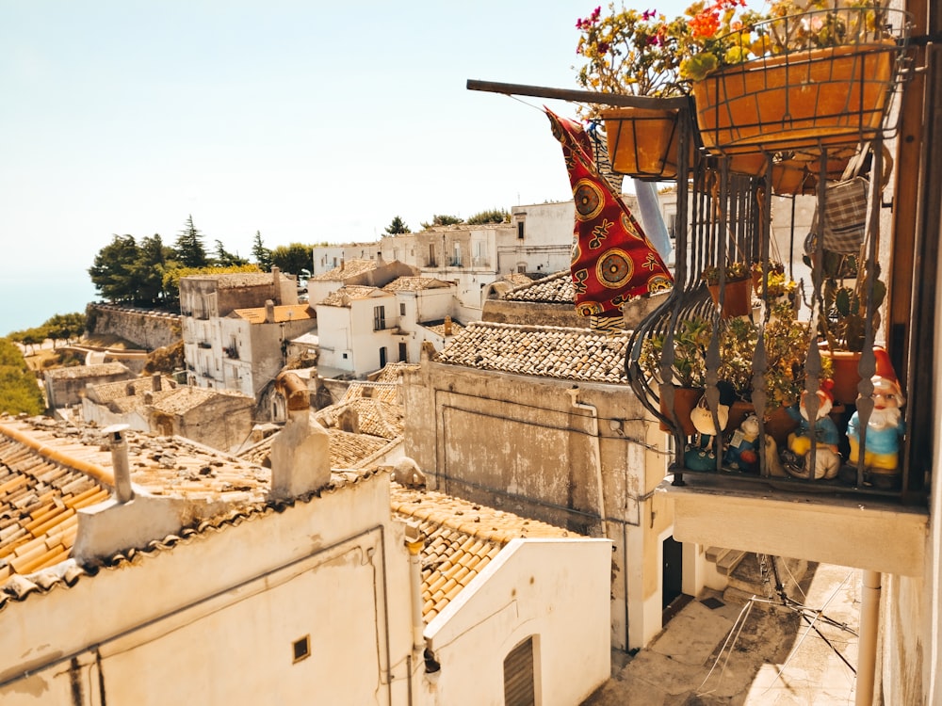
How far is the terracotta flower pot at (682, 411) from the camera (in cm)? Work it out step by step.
Endpoints: (685, 387), (685, 436)
Real size ≈ 24.1 cm
Apparent size = 436 - 387 = 49 px
Focal length ≈ 690 px
Depth = focal length × real size / apparent size = 690 × 24.1 / 49 = 339.4 cm
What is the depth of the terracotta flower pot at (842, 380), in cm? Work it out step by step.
Endpoints: (840, 350), (840, 403)
Real size ≈ 24.6 cm
Apparent size = 403 - 350 = 53 px
Depth = focal length × real size / apparent size = 690 × 24.6 / 53 = 320.3 cm
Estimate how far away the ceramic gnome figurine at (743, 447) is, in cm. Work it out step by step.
Endpoints: (750, 415), (747, 472)
Real size ≈ 26.8 cm
Apparent size = √((750 - 747)² + (472 - 415)²) = 57 px
Depth = focal length × real size / apparent size = 690 × 26.8 / 57 = 324.4 cm
